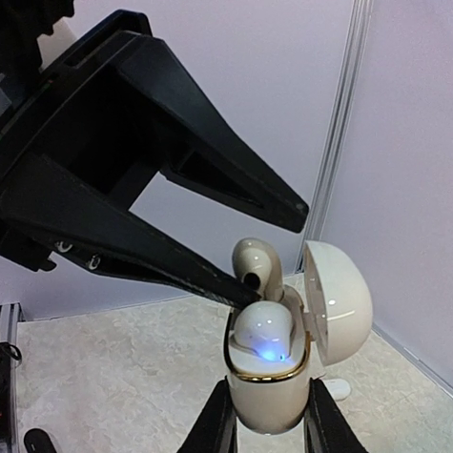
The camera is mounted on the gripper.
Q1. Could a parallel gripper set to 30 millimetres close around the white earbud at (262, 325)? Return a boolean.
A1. True

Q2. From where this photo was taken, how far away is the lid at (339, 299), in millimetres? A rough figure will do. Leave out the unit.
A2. 79

